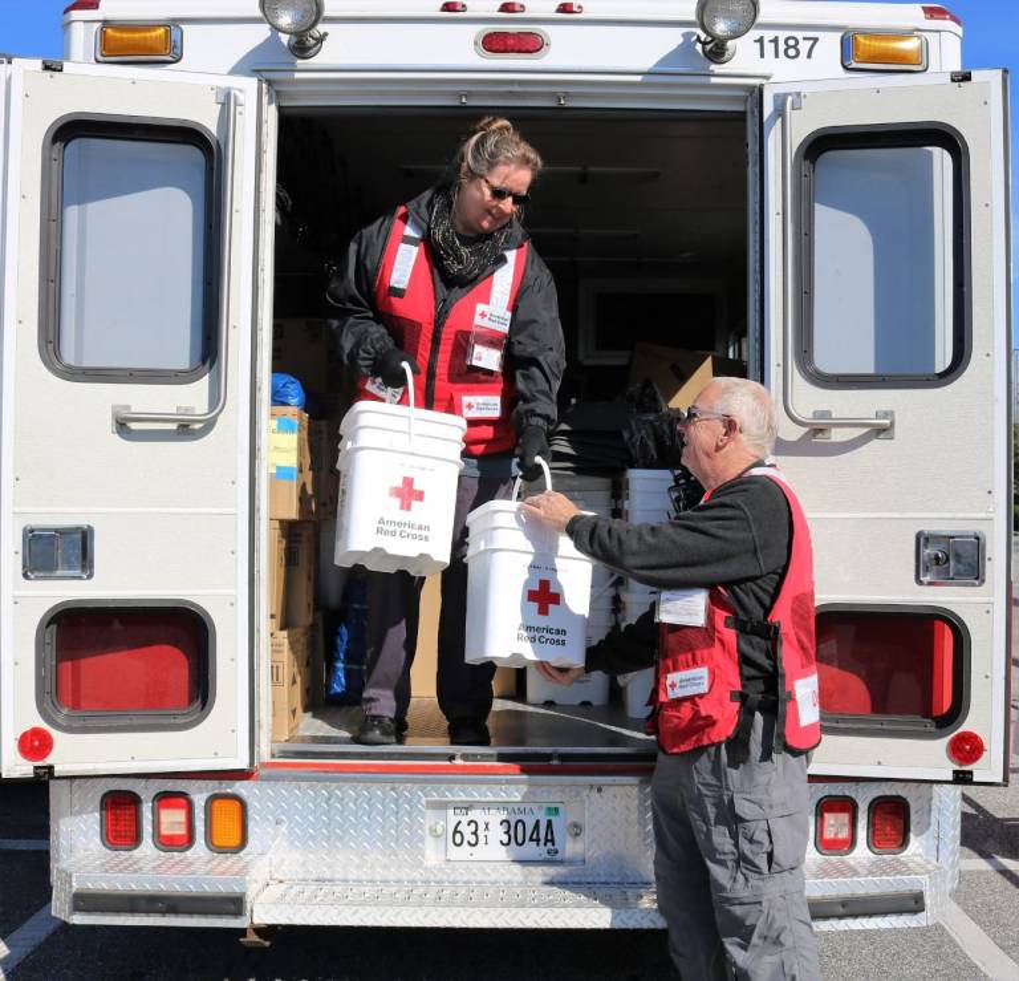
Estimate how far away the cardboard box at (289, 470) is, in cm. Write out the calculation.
Edges: (288, 406), (291, 521)
Actual size ≈ 37.4 cm
Size in pixels = √((291 - 288)² + (521 - 406)²) = 115 px
Focal length ≈ 1230 px
Depth = focal length · actual size / size in pixels = 1230 · 37.4 / 115 = 400.0 cm
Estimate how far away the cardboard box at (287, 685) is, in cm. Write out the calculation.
Edges: (288, 629), (288, 739)
Actual size ≈ 35.7 cm
Size in pixels = 739 - 629 = 110 px
Depth = focal length · actual size / size in pixels = 1230 · 35.7 / 110 = 399.2 cm
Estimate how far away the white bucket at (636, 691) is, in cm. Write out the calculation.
Edges: (636, 671), (636, 720)
Actual size ≈ 17.4 cm
Size in pixels = 720 - 671 = 49 px
Depth = focal length · actual size / size in pixels = 1230 · 17.4 / 49 = 436.8 cm
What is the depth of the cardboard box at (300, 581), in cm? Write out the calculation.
Edges: (300, 522), (300, 627)
Actual size ≈ 36.7 cm
Size in pixels = 627 - 522 = 105 px
Depth = focal length · actual size / size in pixels = 1230 · 36.7 / 105 = 429.9 cm
